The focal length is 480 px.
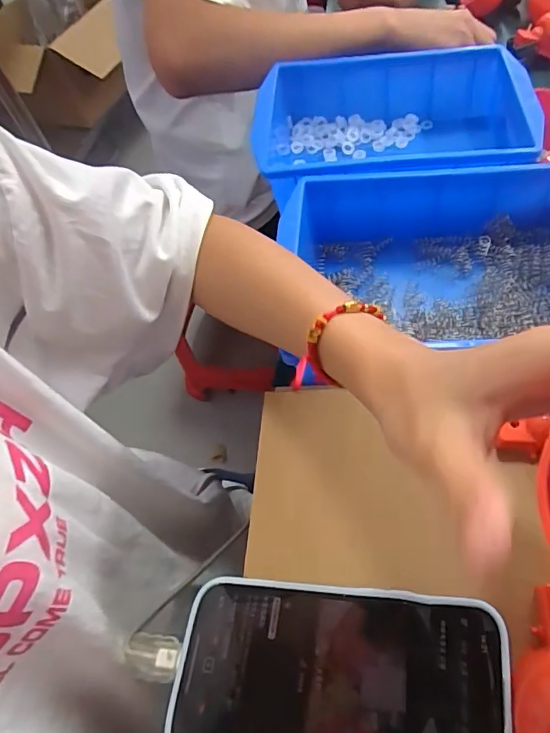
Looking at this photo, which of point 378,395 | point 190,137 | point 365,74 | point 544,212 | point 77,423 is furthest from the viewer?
point 190,137

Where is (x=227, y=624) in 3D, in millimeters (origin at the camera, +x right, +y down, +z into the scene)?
(-18, 124, 247)

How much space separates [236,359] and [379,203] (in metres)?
0.720

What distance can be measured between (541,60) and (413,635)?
647 millimetres

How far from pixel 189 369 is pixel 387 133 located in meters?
0.790

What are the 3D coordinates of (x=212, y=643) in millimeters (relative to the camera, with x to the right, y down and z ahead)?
(-25, 131, 245)

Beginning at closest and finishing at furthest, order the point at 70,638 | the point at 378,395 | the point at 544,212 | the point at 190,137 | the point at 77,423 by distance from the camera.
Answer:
1. the point at 378,395
2. the point at 70,638
3. the point at 77,423
4. the point at 544,212
5. the point at 190,137

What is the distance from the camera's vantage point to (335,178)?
1.258ft

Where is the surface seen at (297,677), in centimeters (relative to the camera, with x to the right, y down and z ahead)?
(1.4, 14.0, 22.5)

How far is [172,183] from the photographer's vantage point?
315 millimetres

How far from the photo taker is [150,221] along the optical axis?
299mm

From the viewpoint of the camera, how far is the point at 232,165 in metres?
0.713

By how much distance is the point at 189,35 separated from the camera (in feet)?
1.688

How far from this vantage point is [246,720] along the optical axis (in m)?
0.226

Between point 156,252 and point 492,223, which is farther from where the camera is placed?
point 492,223

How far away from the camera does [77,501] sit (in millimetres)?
272

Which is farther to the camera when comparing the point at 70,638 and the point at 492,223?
the point at 492,223

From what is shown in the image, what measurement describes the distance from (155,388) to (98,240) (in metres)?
0.950

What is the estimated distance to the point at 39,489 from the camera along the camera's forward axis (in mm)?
237

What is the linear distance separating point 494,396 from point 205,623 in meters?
0.187

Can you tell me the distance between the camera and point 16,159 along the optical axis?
0.793 ft

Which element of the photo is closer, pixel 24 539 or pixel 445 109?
pixel 24 539

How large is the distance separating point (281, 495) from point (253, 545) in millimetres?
27
